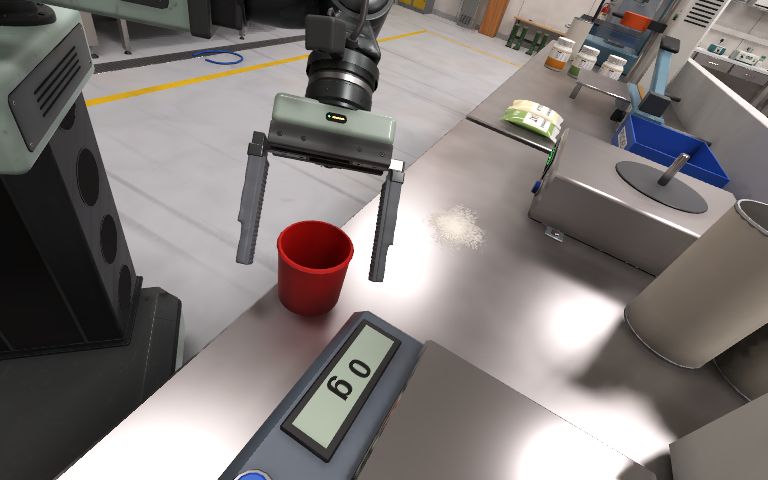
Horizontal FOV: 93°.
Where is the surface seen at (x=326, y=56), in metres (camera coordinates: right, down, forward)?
(-0.051, -0.162, 0.323)

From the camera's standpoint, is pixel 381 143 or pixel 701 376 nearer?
pixel 381 143

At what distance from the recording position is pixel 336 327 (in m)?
0.37

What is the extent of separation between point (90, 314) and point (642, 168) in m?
1.15

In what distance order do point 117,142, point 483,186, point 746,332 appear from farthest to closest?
1. point 117,142
2. point 483,186
3. point 746,332

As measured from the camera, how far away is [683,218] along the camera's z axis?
0.54 meters

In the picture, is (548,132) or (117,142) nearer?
(548,132)

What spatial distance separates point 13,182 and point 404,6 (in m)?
8.27

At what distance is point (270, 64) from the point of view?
3.27m

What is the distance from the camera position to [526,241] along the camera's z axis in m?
0.56

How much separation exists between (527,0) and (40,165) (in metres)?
8.22

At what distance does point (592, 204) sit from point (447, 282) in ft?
0.92

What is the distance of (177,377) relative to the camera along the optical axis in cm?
29.7

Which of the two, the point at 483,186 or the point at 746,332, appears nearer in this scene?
the point at 746,332

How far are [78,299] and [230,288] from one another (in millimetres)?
646

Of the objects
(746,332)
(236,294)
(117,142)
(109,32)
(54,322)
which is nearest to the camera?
(746,332)

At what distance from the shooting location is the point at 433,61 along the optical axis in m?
4.71

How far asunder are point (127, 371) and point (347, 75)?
886mm

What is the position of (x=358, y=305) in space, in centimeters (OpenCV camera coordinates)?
(-2.7, 7.0, 39.5)

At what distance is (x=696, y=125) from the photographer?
1.29 meters

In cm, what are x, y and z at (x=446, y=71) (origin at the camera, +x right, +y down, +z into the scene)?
(76.6, -206.6, 449.6)

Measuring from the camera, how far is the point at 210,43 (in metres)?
3.31

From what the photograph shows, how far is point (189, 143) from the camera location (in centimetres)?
206.3
